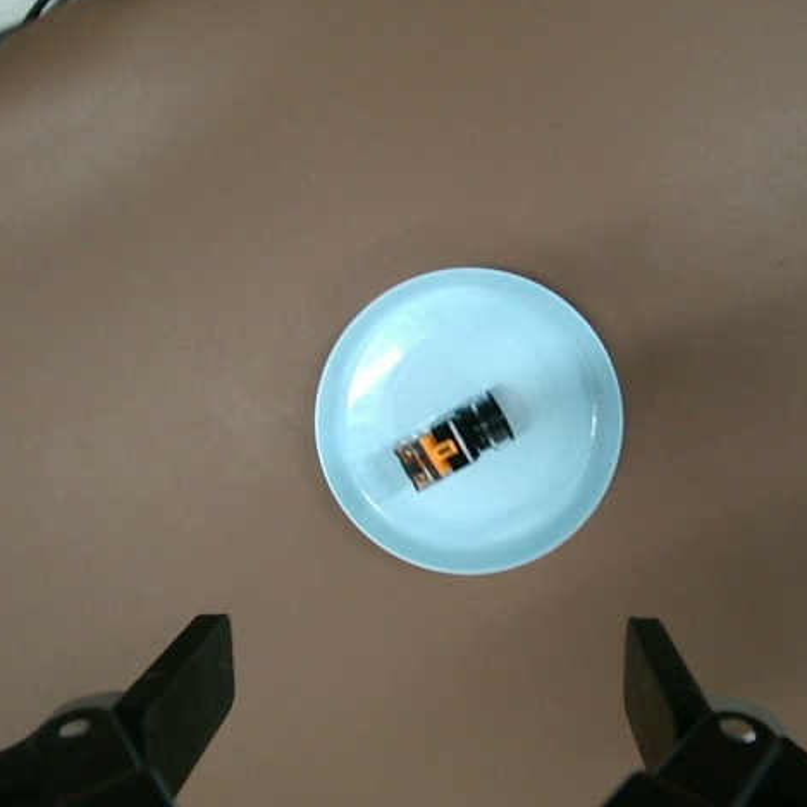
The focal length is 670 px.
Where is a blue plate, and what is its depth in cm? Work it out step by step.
Position in the image: (456, 334)
Edges: (360, 313), (576, 528)
Apparent span = √((576 − 360)² + (528 − 313)²) = 305 px
Real span ≈ 18.5 cm
Distance = focal length × real span ÷ apparent span = 670 × 18.5 ÷ 305 = 40.6 cm
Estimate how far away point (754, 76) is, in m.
0.40
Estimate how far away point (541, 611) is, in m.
0.43
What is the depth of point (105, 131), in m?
0.40
